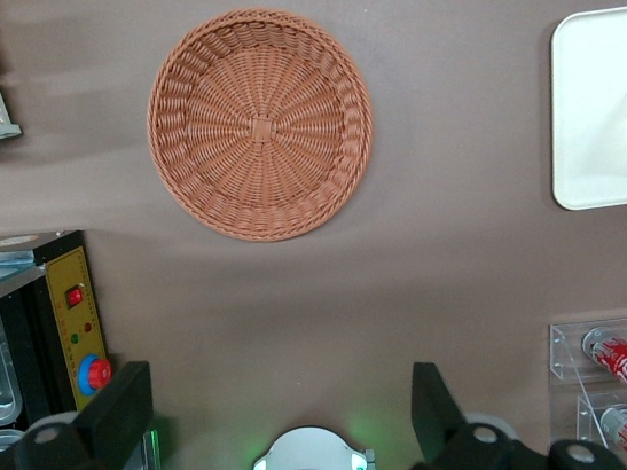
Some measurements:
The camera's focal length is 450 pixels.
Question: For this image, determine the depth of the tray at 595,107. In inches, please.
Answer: 23.8 in

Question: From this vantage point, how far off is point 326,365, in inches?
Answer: 27.8 in

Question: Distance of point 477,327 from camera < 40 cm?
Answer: No

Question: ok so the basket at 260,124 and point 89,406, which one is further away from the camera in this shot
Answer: The basket at 260,124

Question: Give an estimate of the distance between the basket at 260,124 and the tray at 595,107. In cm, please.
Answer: 46.3 cm

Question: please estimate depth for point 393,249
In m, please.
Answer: 0.659 m

